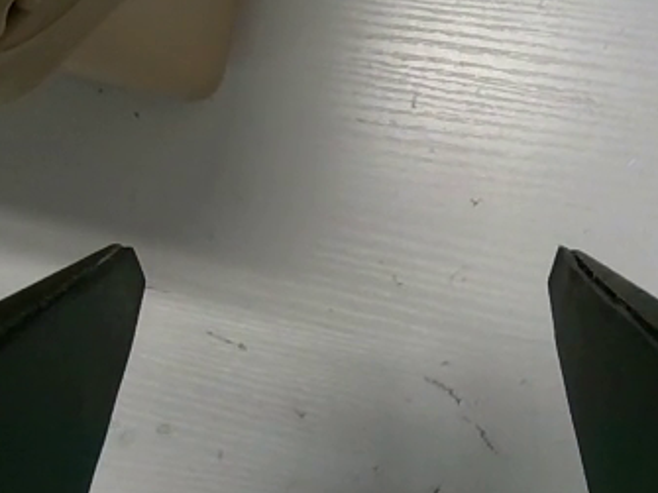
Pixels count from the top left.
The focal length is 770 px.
What is the depth value of the spot at (621, 93)? (in m)
Answer:
0.263 m
How far back from the lens is the spot at (285, 61)? (in m)
Answer:
0.277 m
How far back from the lens is the spot at (613, 134)? (in m)
Answer:
0.264 m
how far the spot at (85, 219) from the spot at (613, 134)
(in m)
Answer:
0.194 m
camera to the spot at (85, 219) distance pls
(in m)
Answer:
0.290 m
The spot at (417, 109) or the spot at (625, 488): which one is nearer the camera?
Answer:
the spot at (625, 488)
I'd like the distance from the camera to the spot at (191, 193). (in m)
Answer:
0.284 m
How far is the spot at (285, 61) to the spot at (417, 109)? (in m)
Answer:
0.051 m
